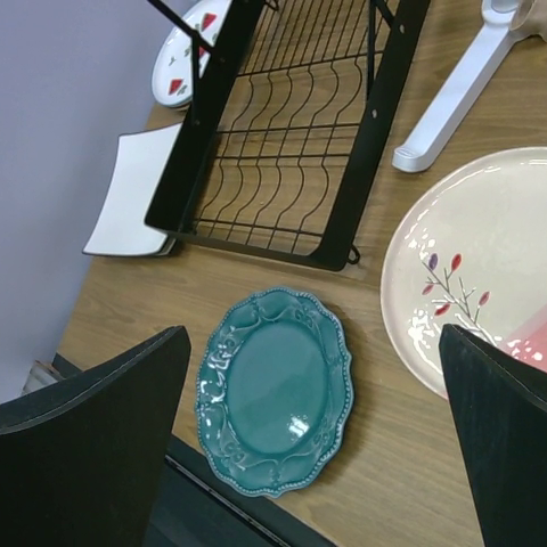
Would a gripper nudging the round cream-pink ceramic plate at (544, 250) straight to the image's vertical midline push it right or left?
left
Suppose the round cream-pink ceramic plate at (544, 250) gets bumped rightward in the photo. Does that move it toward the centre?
no
